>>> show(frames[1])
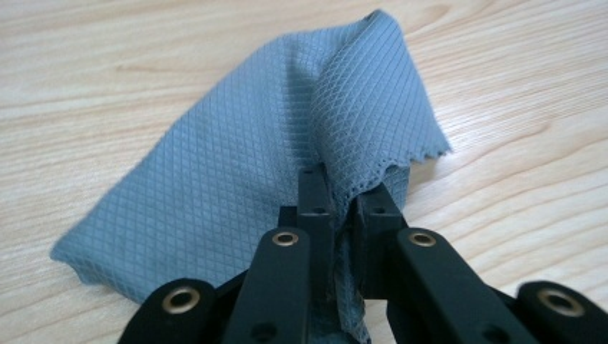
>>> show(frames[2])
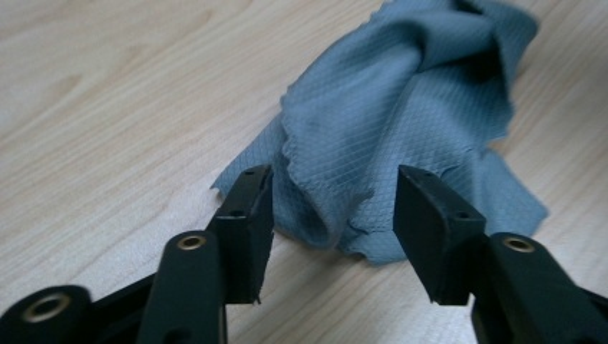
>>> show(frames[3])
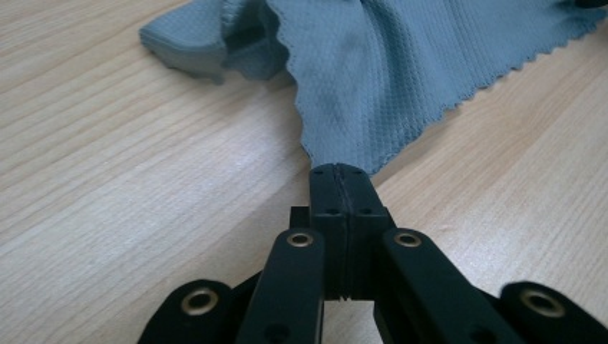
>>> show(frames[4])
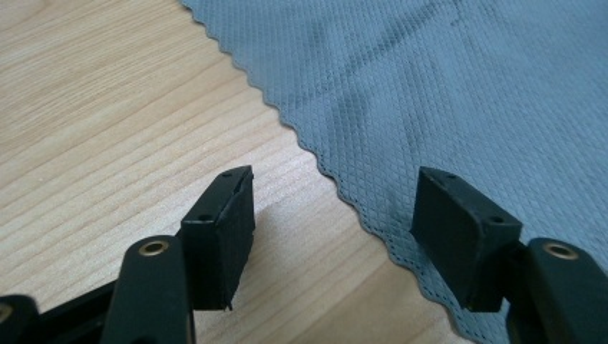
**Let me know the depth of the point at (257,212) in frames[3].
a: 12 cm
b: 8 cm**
a: 12 cm

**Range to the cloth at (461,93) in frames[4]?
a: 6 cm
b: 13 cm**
b: 13 cm

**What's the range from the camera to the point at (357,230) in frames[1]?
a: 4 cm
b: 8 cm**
b: 8 cm

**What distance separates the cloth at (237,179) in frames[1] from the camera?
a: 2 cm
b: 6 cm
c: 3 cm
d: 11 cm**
d: 11 cm

